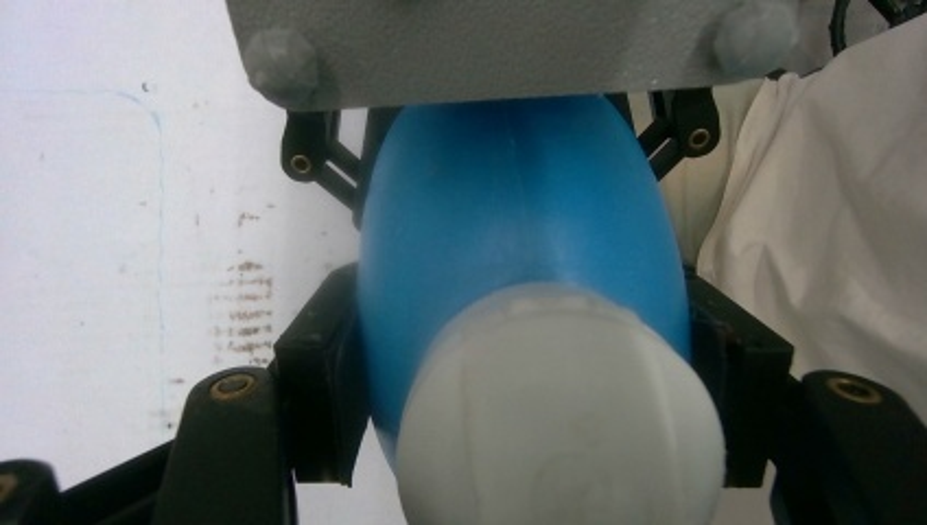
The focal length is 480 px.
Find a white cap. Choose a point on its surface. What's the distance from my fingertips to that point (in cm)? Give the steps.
Where the fingertips would meet: at (504, 294), depth ≈ 11.4 cm
White cap: at (560, 432), depth ≈ 5.2 cm
Forward = object depth − fingertip depth = 5.2 − 11.4 = -6.2 cm
Right of the fingertips ≈ 0.1 cm
Down from the fingertips ≈ 1.1 cm
Straight-line distance = √(forward² + right² + down²) = √((-6.2)² + 0.1² + 1.1²) = 6.3 cm
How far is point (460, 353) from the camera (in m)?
0.058
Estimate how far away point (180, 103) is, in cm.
32.3
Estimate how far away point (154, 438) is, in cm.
32.8
